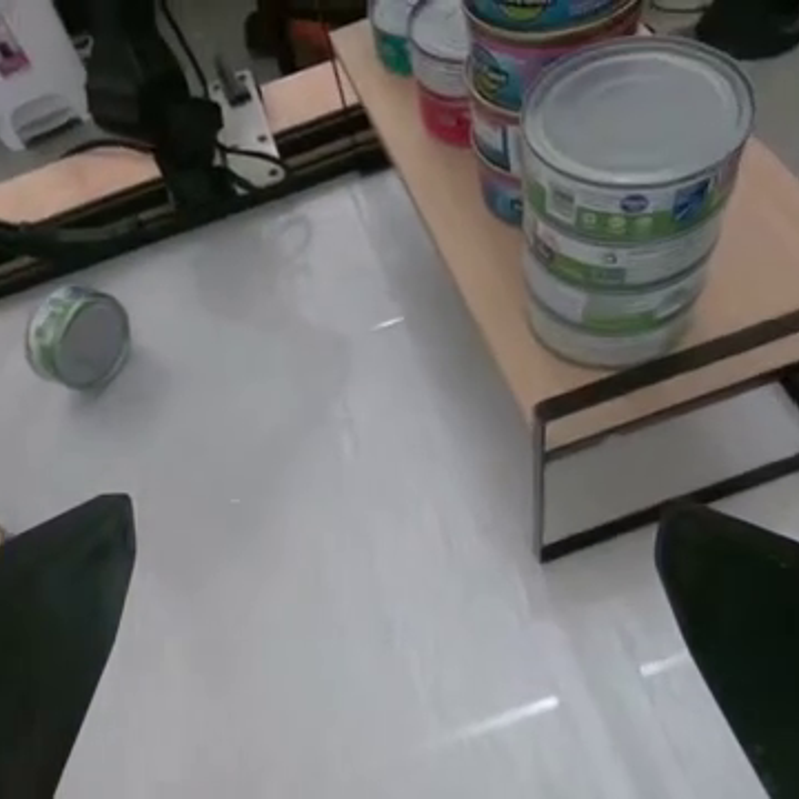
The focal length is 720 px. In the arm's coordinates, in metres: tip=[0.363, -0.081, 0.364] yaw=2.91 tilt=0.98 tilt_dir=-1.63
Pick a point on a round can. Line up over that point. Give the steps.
Round can: pixel (635, 120)
Where the gripper would land: (508, 794)
Offset right in the picture: about 0.086 m
Offset up in the picture: about 0.199 m
Picture right, in the arm's axes = (cos(yaw), sin(yaw)) = (cos(2.91), sin(2.91)) = (-0.973, 0.230)
Picture up, in the arm's axes = (-sin(yaw), cos(yaw)) = (-0.230, -0.973)
Move = offset right * picture right + offset up * picture up = 0.086 * (-0.973, 0.230) + 0.199 * (-0.230, -0.973) = (-0.129, -0.174) m
Target = tip + move = (0.363, -0.081) + (-0.129, -0.174) = (0.234, -0.255) m
Length of the move = sqrt((-0.129)^2 + (-0.174)^2) = 0.217 m
Lined up to begin with (within 0.02 m)? 0.217 >= 0.02, so no
